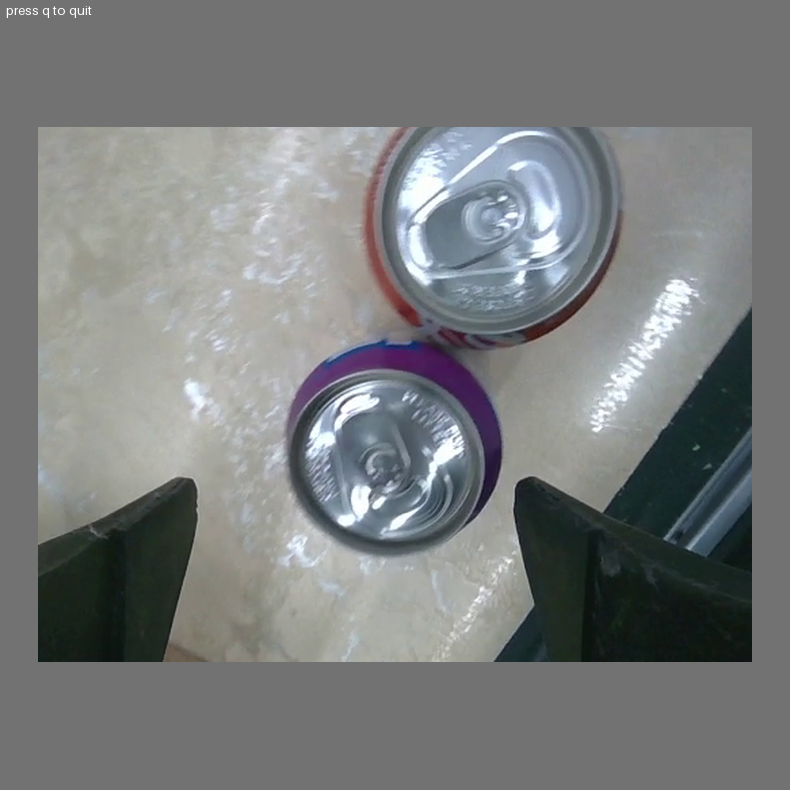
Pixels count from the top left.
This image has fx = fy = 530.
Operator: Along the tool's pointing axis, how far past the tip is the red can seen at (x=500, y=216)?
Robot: 3.0 cm
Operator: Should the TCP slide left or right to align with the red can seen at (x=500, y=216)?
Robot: Right
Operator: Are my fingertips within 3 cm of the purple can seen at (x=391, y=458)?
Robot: Yes
